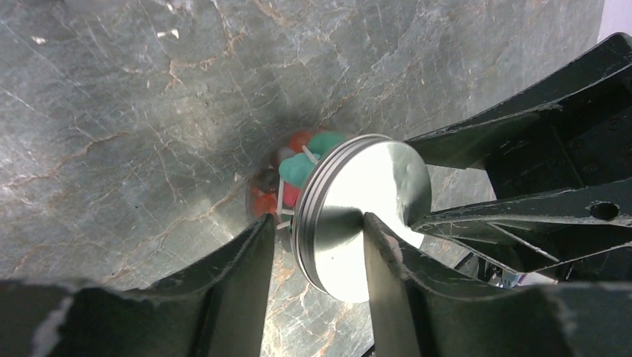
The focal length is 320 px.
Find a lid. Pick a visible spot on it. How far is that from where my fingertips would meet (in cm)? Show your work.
Where the fingertips would meet: at (316, 219), depth ≈ 14.9 cm
Lid: at (373, 201), depth ≈ 14.9 cm
Ahead = object depth - fingertip depth = 14.9 - 14.9 = 0.0 cm
Right of the fingertips ≈ 2.6 cm
Down from the fingertips ≈ -0.9 cm
Distance = sqrt(ahead^2 + right^2 + down^2) = sqrt(0.0^2 + 2.6^2 + (-0.9)^2) = 2.8 cm
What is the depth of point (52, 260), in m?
0.132
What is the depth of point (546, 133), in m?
0.180
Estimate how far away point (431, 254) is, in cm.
33.4
